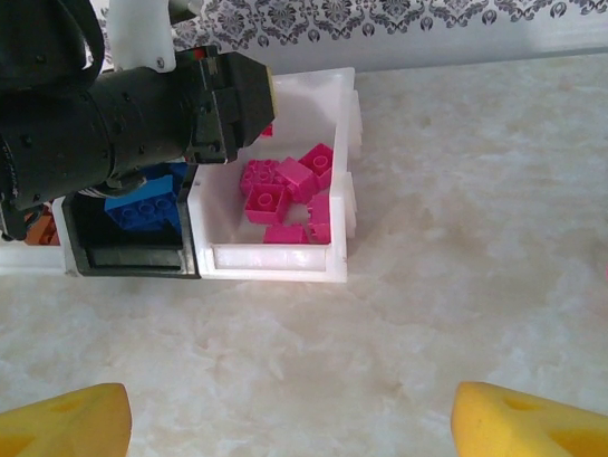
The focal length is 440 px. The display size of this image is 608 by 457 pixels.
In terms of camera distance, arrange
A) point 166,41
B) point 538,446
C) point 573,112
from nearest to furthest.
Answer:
point 538,446, point 166,41, point 573,112

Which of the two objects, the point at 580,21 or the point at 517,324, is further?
the point at 580,21

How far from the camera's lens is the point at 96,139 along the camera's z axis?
21.1 cm

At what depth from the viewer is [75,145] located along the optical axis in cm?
20.1

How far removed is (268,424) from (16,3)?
280mm

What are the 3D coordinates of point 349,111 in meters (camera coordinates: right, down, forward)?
(0.036, -0.094, 0.355)

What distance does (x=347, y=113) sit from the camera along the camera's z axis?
0.354 m

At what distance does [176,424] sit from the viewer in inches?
12.66

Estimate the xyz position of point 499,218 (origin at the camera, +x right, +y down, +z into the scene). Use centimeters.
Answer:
(15.8, -0.8, 36.1)

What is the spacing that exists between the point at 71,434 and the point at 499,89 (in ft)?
1.534

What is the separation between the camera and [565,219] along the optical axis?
13.70 inches

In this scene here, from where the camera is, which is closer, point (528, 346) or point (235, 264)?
point (528, 346)

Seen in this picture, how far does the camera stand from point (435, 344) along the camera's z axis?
1.035 feet

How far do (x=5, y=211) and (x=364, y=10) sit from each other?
0.395m

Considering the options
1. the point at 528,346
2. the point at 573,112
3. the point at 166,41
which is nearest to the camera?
the point at 166,41

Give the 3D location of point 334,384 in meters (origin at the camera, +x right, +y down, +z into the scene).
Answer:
(0.022, 0.113, 0.314)

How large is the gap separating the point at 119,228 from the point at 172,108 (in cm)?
21.3

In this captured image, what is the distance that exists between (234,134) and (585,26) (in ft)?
1.214

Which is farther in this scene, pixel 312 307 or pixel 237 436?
pixel 312 307

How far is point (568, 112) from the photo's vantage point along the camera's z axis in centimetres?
40.6

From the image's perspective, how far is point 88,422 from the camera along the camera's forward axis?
0.074 meters

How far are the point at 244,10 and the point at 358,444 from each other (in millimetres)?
435

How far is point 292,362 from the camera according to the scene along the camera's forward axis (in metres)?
0.330
